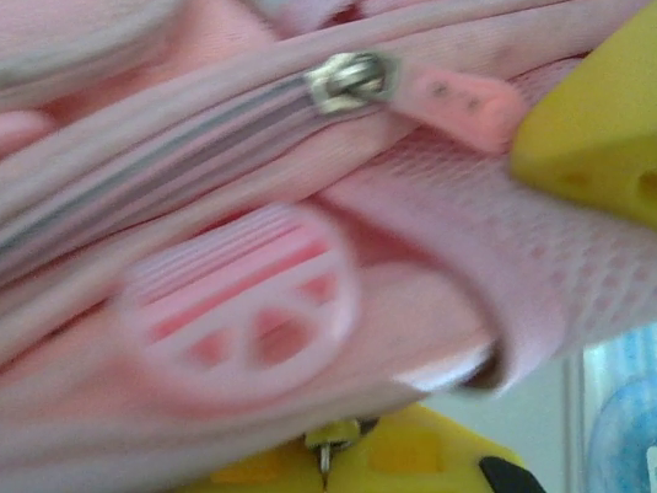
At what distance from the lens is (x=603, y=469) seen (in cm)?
20.6

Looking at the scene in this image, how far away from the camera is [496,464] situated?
64 mm

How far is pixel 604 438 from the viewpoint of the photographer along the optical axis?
211 mm

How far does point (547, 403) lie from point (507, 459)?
16.6cm

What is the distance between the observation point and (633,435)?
21.3 centimetres

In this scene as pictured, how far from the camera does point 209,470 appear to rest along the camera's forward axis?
6.3cm

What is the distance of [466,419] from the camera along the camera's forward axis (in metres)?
0.20

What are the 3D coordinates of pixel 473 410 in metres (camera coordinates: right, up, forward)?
(0.059, -0.067, 0.200)

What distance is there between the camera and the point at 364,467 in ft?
0.21

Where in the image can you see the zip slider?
[351,79]

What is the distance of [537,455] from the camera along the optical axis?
20.2 centimetres

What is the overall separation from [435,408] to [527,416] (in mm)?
43

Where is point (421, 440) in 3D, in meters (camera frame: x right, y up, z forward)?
(0.014, -0.028, 0.072)
